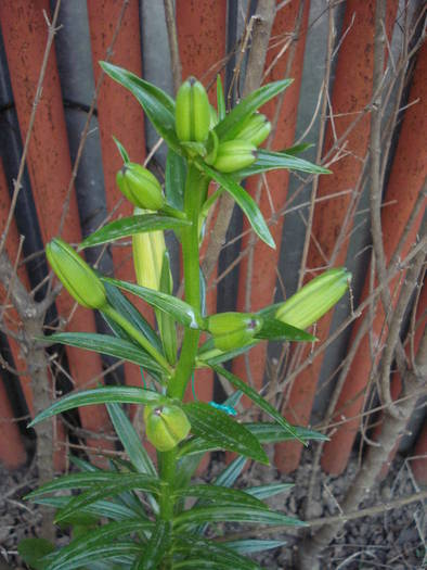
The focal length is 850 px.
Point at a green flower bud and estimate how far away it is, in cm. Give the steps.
Position in the image: (149, 256)
Edges: (141, 210), (150, 288)
Apparent span = sqrt((150 - 141)^2 + (288 - 210)^2) = 79 px
True span: about 5.7 cm
Depth = focal length * true span / apparent span = 850 * 5.7 / 79 = 61.3 cm
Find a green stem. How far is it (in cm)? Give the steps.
Position in the image: (191, 336)
Edges: (165, 518), (197, 169)
Apparent span = sqrt((197 - 165)^2 + (518 - 169)^2) = 350 px
True span: about 23.3 cm
Depth = focal length * true span / apparent span = 850 * 23.3 / 350 = 56.6 cm
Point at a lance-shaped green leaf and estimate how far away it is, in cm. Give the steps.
Position in the image: (258, 432)
Edges: (180, 447), (325, 435)
Apparent span = sqrt((325 - 180)^2 + (447 - 435)^2) = 145 px
True span: about 11.8 cm
Depth = focal length * true span / apparent span = 850 * 11.8 / 145 = 69.2 cm
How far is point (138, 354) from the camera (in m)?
0.62
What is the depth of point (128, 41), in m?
0.84
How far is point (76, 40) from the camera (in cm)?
89.8
